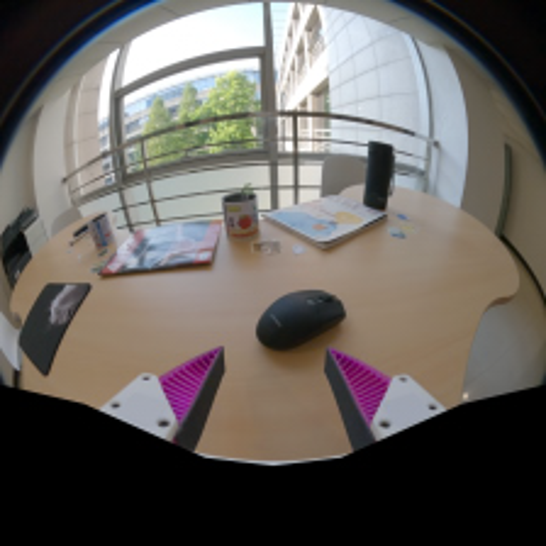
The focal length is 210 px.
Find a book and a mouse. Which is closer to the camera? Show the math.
Book: pixel (184, 242), depth ≈ 43.2 cm
Mouse: pixel (291, 320), depth ≈ 22.2 cm
Depths: 22.2 < 43.2
Closer: mouse
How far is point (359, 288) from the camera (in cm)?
30.4
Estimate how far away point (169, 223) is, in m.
1.853
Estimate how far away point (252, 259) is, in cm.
37.7
